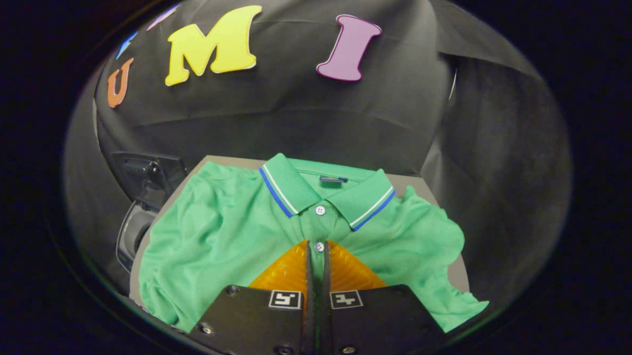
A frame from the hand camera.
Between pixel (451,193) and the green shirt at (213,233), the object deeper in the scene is pixel (451,193).
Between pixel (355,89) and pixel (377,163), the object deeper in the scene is pixel (377,163).
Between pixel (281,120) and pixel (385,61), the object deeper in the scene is pixel (281,120).
